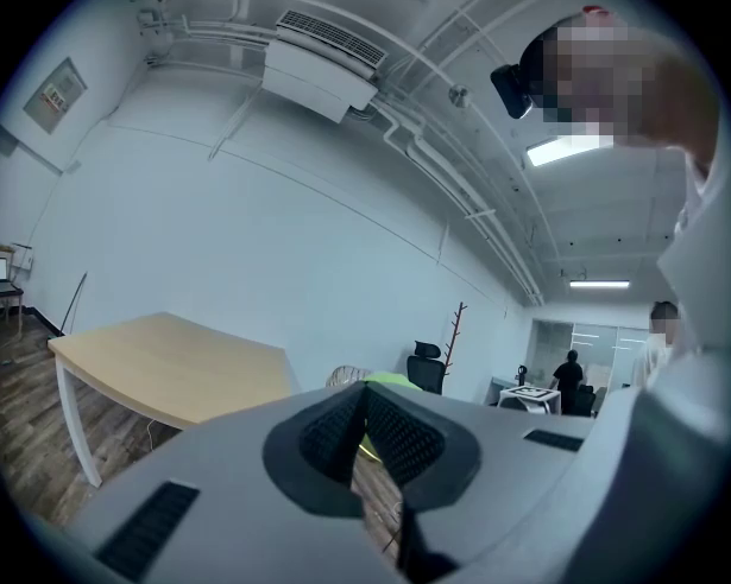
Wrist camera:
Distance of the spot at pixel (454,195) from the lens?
Measured from the camera, the spot at pixel (454,195) is 1693 millimeters away.

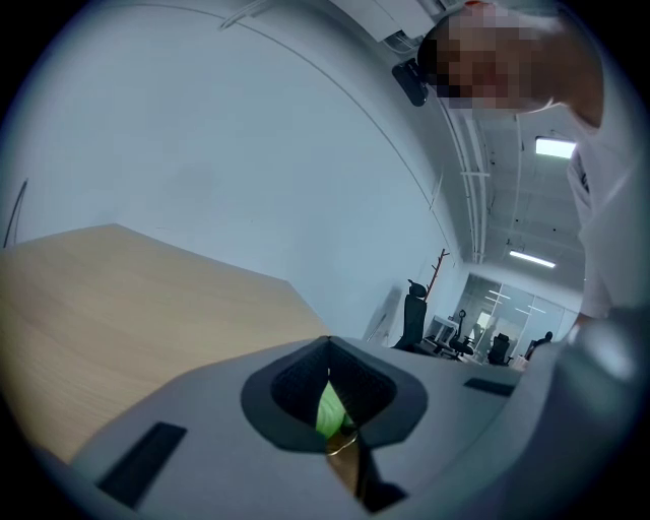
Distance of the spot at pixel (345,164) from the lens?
Measured from the camera, the spot at pixel (345,164) is 928 millimeters away.

